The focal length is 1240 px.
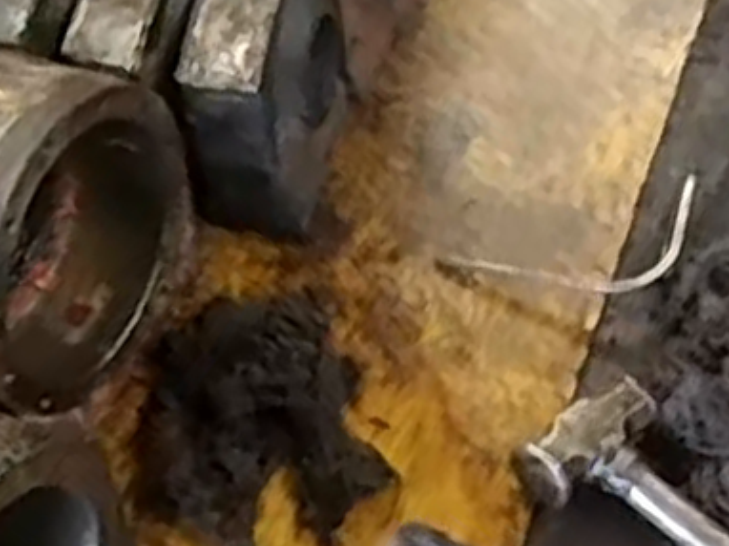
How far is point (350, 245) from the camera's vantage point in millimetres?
958

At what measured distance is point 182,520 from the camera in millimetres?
814

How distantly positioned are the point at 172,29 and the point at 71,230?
160 mm

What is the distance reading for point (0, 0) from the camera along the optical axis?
881mm

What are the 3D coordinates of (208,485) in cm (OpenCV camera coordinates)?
(-10.4, 14.2, 82.2)

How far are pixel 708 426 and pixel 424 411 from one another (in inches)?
7.48

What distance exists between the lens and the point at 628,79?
3.449 feet

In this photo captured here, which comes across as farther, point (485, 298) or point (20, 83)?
point (485, 298)

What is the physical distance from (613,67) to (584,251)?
7.96 inches

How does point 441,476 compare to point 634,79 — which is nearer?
point 441,476

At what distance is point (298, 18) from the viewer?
2.832ft

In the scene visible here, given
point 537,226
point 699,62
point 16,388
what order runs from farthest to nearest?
point 699,62
point 537,226
point 16,388

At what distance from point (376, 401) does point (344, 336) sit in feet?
0.19

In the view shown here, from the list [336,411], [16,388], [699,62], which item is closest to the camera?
[16,388]

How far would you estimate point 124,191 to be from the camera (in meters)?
0.87

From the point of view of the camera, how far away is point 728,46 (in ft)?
3.51

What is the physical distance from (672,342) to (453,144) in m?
0.25

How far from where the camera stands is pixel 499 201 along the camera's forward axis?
0.98 m

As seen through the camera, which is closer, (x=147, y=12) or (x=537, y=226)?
(x=147, y=12)

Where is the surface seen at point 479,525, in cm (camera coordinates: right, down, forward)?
(7.2, 15.8, 77.4)

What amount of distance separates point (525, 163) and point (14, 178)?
44.5cm

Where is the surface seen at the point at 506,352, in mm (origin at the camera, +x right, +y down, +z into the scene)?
(100, 56, 880)

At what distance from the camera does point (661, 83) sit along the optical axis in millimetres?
1046
